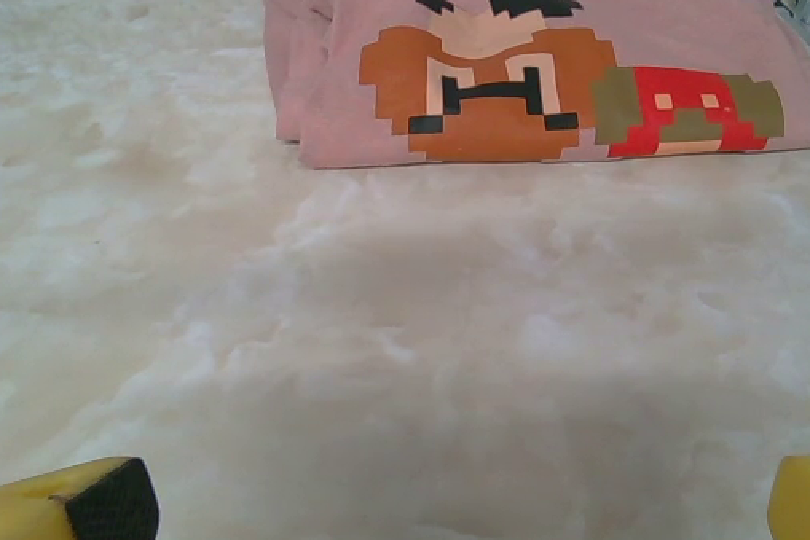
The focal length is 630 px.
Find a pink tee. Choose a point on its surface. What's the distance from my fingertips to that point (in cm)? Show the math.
Where the fingertips would meet: pixel (465, 488), depth ≈ 9.3 cm
Pink tee: pixel (539, 23), depth ≈ 27.1 cm
Ahead = object depth - fingertip depth = 27.1 - 9.3 = 17.8 cm
Right of the fingertips ≈ 3.3 cm
Down from the fingertips ≈ -13.5 cm
Straight-line distance = sqrt(ahead^2 + right^2 + down^2) = sqrt(17.8^2 + 3.3^2 + (-13.5)^2) = 22.6 cm
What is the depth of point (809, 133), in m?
0.269
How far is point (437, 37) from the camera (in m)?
0.263
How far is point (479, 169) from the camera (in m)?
0.263
